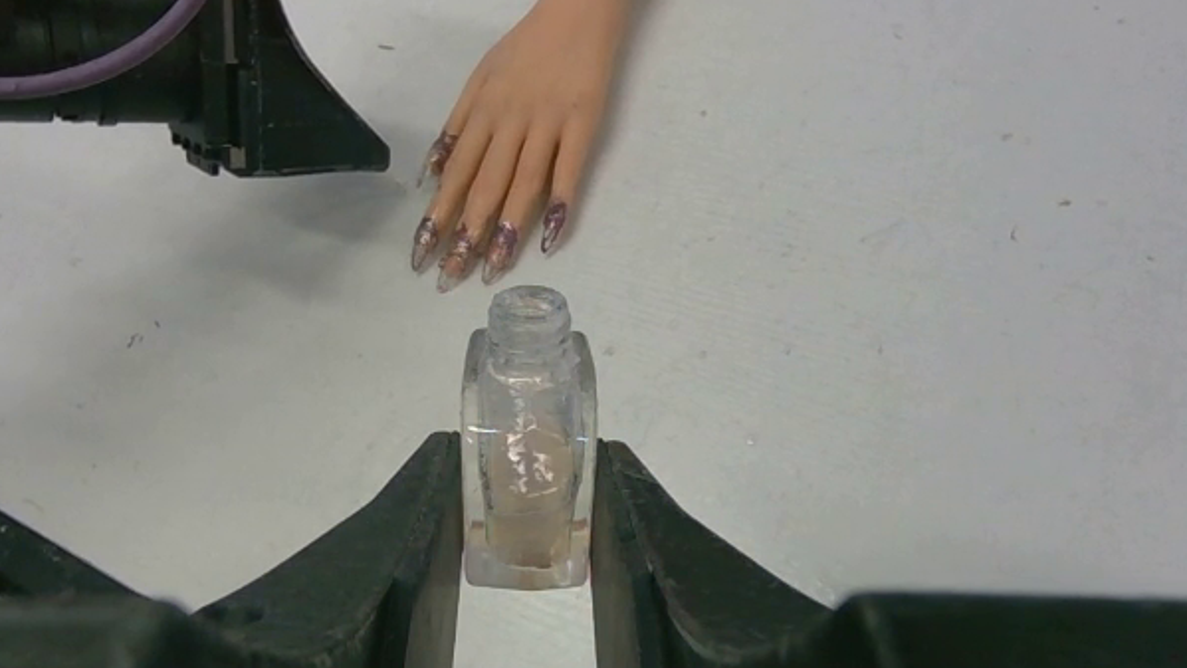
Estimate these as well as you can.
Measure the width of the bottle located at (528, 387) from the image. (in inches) Around 0.8 inches
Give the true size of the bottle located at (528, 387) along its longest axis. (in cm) Around 4.6 centimetres
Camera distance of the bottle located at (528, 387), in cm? Around 12.5 centimetres
